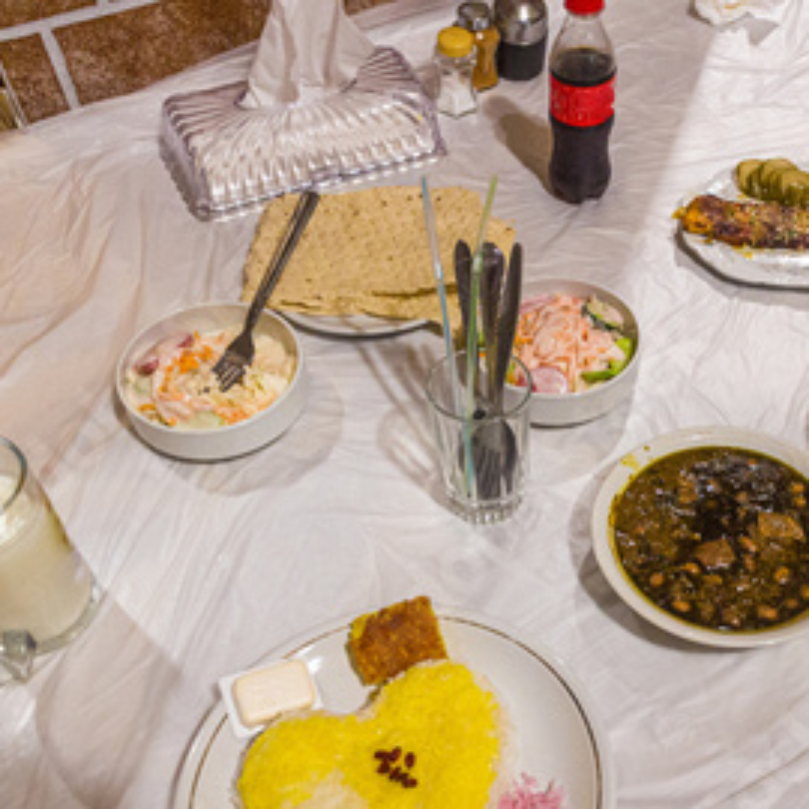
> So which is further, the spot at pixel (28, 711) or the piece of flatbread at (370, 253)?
piece of flatbread at (370, 253)
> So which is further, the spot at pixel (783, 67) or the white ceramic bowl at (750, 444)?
spot at pixel (783, 67)
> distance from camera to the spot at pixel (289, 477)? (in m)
0.749
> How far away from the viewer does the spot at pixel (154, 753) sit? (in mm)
638
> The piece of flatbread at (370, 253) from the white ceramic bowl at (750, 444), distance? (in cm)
30.1
